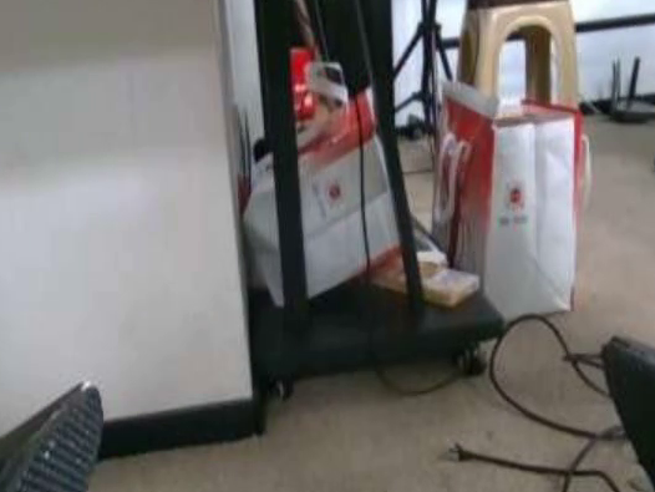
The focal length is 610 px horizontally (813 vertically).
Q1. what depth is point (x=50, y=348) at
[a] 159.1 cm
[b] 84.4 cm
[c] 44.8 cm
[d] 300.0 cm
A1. b

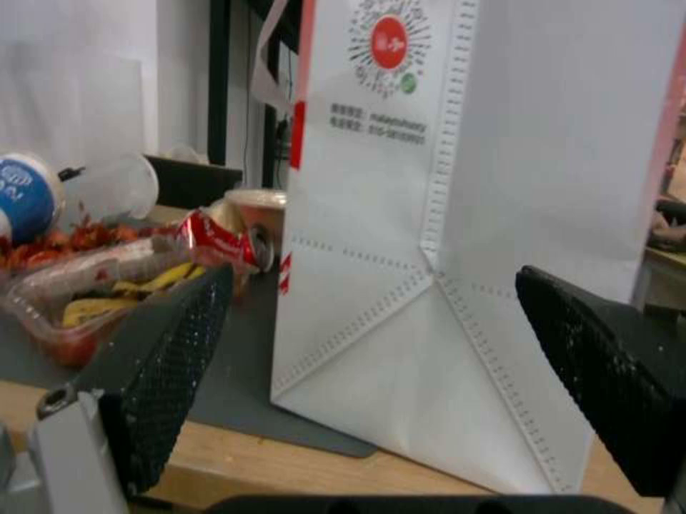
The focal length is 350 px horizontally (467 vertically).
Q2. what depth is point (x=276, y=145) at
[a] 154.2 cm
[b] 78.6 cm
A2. a

